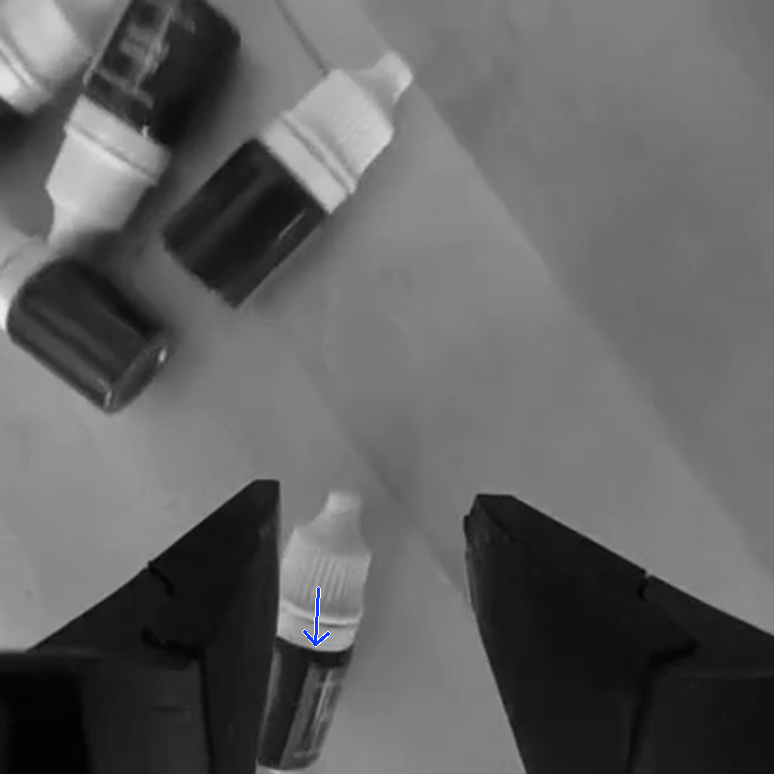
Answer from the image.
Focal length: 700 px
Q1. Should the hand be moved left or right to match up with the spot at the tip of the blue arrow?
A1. left

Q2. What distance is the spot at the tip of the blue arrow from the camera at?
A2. 12.1 centimetres

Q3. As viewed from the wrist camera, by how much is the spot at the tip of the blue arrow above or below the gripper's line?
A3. down by 2.7 centimetres

